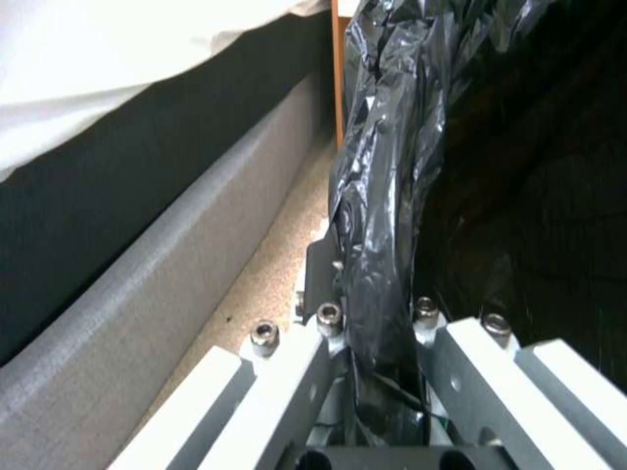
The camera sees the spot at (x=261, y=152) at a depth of 59 centimetres.
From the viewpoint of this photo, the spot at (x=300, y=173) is 79 centimetres away.
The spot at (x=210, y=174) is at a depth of 51 centimetres.
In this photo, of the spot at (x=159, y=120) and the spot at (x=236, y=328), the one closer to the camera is the spot at (x=159, y=120).
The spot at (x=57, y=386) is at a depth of 34 centimetres.
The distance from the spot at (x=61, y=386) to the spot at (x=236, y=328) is 25 centimetres.
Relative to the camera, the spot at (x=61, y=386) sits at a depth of 35 centimetres.
